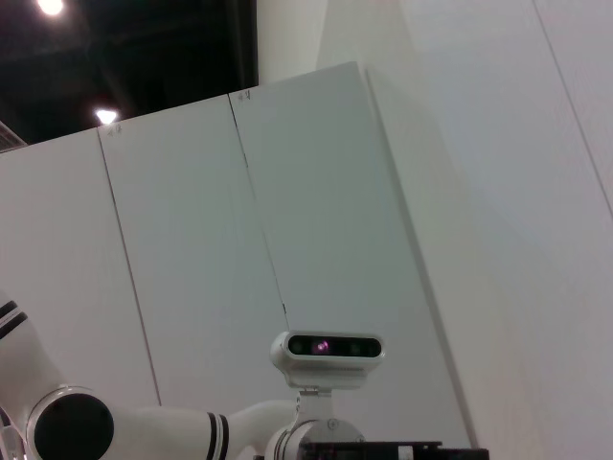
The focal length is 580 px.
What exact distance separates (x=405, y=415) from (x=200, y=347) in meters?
0.54

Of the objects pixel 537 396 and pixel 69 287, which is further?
pixel 69 287

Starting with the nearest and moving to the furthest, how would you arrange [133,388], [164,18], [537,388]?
[537,388] → [133,388] → [164,18]

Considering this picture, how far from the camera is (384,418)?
1430 mm

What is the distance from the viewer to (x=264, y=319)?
4.881 ft

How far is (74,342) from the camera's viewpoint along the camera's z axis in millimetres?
1494

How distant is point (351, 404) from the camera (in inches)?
56.72

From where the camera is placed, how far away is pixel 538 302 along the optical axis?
885 mm

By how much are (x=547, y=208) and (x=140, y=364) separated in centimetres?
109.8

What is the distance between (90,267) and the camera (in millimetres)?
1522

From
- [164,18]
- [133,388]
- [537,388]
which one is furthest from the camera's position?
[164,18]

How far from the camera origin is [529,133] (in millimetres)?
789

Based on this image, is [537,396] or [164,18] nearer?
[537,396]

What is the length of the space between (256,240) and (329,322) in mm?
286

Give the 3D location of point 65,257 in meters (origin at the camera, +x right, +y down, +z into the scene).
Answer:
(-0.646, 0.065, 1.525)

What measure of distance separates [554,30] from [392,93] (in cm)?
66.4

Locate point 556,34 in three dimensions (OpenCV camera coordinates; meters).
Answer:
(0.280, -0.228, 0.672)

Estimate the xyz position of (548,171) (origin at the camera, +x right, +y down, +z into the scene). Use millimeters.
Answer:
(308, -80, 765)

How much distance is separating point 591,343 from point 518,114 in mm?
321

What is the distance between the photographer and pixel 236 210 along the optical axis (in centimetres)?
152.2

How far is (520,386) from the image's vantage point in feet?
3.37

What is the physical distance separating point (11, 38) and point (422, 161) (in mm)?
3405
